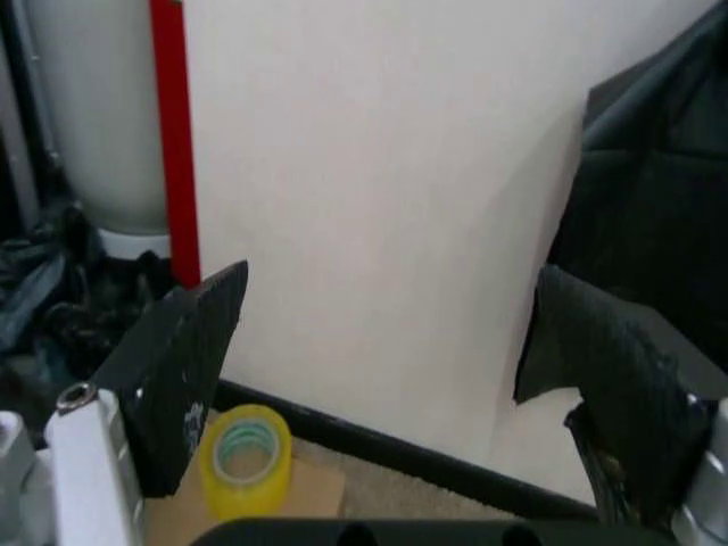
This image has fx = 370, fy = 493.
<question>How far back from the lens is point (67, 109)? Give it in inches.</question>
<answer>28.6</answer>
<question>Tell me the distance between point (67, 109) and point (40, 307). Give it in inches.</question>
<answer>11.7</answer>
<question>Relative to the camera, is point (315, 187) nearer than point (40, 307)? Yes or no?</question>
<answer>yes</answer>
